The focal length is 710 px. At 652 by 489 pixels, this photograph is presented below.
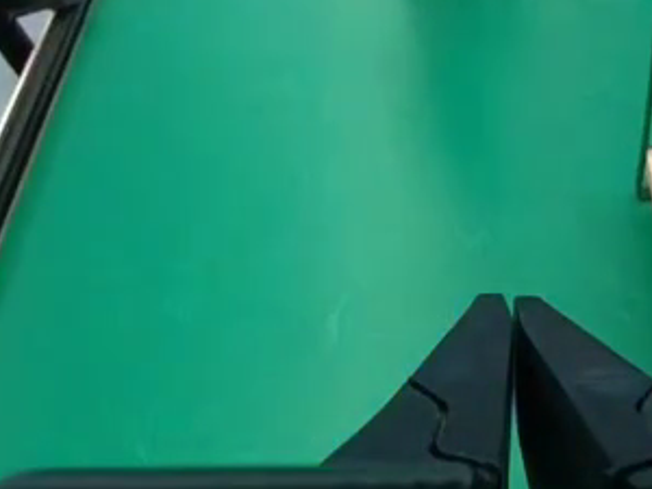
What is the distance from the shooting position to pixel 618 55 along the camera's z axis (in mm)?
552

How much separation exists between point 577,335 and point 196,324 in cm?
43.3

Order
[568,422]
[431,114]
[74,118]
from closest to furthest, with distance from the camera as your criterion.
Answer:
[568,422]
[431,114]
[74,118]

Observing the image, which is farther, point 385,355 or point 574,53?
point 574,53

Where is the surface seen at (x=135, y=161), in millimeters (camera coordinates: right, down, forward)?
(-154, -70, 614)

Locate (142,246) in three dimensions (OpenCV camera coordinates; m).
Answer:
(-0.134, 0.001, 0.557)

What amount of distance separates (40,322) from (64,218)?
9.6 cm

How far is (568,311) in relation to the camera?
0.431m

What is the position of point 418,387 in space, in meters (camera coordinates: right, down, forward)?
(0.010, 0.015, 0.074)

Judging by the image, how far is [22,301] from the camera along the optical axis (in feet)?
1.820

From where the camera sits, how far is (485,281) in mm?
460

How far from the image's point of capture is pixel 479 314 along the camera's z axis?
0.096 meters

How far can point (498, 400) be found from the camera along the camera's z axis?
7.0 centimetres

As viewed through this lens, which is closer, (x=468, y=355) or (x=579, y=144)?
(x=468, y=355)

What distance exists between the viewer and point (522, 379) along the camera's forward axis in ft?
0.286

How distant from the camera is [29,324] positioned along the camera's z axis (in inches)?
21.27

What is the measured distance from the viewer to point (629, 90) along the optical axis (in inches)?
20.76

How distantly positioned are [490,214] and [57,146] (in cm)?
38.7

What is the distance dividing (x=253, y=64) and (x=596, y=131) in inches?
12.49

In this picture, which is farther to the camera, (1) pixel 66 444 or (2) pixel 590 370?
(1) pixel 66 444

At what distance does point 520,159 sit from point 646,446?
1.565ft

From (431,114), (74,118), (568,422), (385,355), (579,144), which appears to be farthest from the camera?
(74,118)

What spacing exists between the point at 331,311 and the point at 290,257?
0.059m
